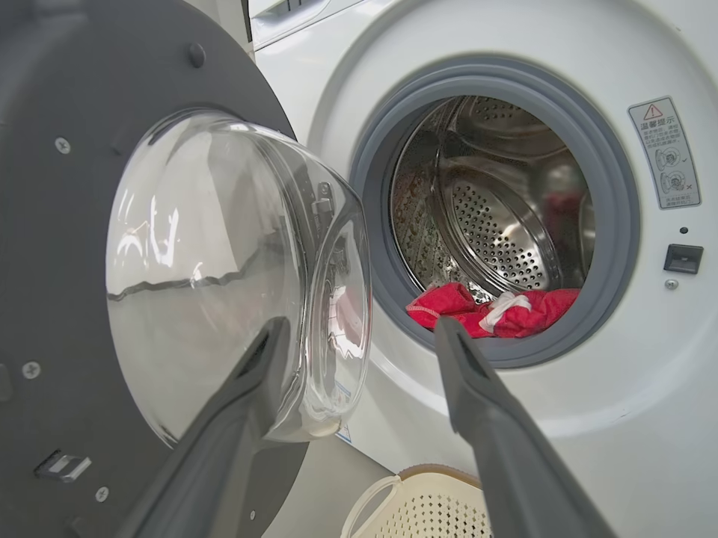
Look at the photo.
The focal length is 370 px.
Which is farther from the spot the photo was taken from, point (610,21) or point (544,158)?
point (544,158)

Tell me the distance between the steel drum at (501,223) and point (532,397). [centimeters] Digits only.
43.2

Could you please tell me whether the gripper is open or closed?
It is open.

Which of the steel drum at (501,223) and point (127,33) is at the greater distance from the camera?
steel drum at (501,223)

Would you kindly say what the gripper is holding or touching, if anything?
Nothing.

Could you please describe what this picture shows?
A gripper is in front of a white front-loading washing machine with its round door open, showing red and white fabric inside the metal drum and part of a cream-coloured perforated basket below.

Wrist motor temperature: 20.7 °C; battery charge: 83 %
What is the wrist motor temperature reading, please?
20.7 °C

